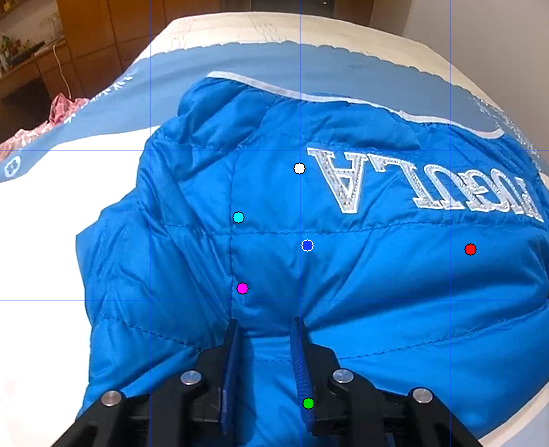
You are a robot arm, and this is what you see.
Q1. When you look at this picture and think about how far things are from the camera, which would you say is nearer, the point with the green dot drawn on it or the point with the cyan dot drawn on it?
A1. The point with the green dot drawn on it

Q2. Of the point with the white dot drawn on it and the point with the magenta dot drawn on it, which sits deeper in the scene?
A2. The point with the white dot drawn on it

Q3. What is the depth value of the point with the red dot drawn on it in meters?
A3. Approx. 0.122 m

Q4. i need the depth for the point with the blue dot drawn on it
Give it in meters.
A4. Approx. 0.123 m

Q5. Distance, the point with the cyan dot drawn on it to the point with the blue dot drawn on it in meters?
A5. Approx. 0.036 m

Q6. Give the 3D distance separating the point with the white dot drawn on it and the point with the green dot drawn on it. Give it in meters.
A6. Approx. 0.119 m

